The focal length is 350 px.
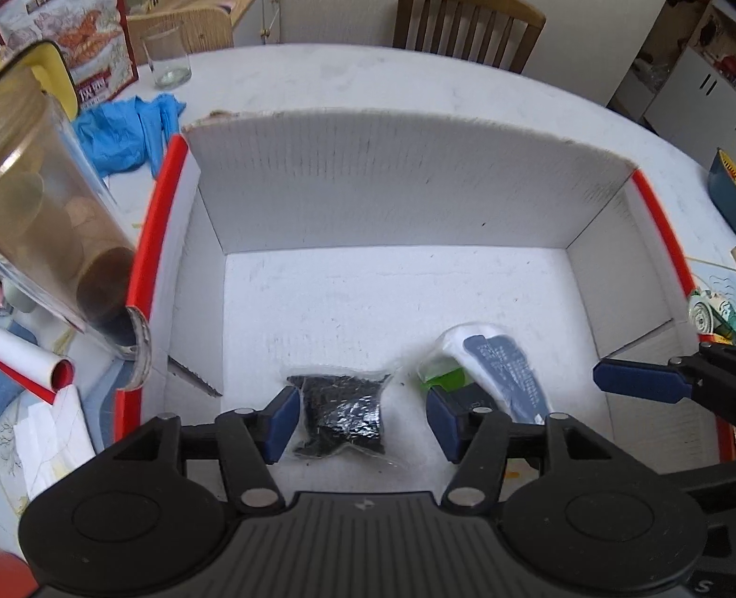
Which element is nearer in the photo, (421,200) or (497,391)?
(497,391)

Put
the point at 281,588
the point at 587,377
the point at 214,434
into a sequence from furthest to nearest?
1. the point at 587,377
2. the point at 214,434
3. the point at 281,588

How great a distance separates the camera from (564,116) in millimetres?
384

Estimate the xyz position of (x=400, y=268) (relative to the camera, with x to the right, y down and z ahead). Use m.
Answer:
(0.022, -0.021, 0.241)

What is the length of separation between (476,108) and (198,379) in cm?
38.5

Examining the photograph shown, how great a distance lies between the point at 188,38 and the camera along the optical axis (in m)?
0.346

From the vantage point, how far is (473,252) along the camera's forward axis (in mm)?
254

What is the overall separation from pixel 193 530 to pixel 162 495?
0.041ft

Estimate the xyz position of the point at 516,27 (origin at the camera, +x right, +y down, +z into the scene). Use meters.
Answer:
(0.460, -0.841, 0.773)

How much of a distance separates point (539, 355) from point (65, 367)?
331 mm

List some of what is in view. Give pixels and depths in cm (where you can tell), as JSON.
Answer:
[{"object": "white cardboard box", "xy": [391, 184], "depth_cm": 19.5}, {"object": "snack bag", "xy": [80, 43]}, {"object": "tall clear jar", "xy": [52, 231]}, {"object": "drinking glass", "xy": [167, 57]}]

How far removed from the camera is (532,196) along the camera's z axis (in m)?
0.209

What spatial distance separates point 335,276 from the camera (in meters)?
0.233

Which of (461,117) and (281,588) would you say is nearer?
(281,588)

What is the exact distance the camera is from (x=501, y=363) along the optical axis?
6.67 inches

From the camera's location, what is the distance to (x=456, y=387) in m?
0.172

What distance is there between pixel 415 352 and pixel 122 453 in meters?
0.176

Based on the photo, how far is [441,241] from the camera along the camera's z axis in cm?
24.8
